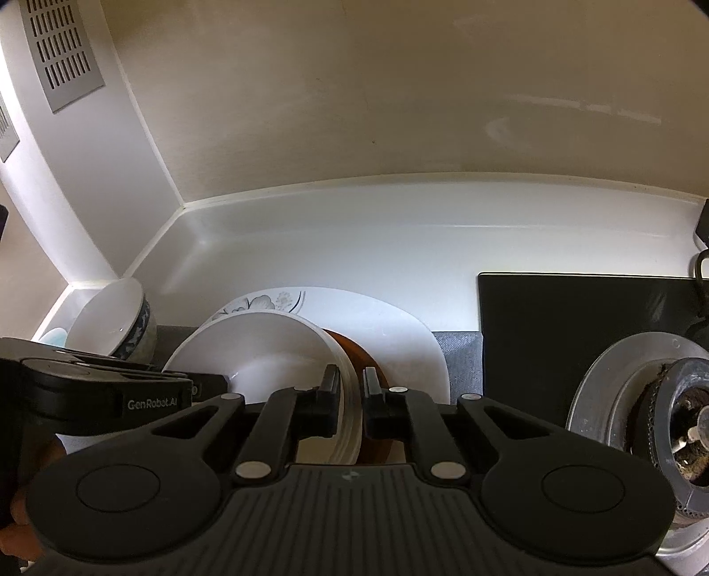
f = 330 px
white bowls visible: Yes.
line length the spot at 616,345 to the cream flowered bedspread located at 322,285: Not in this picture.
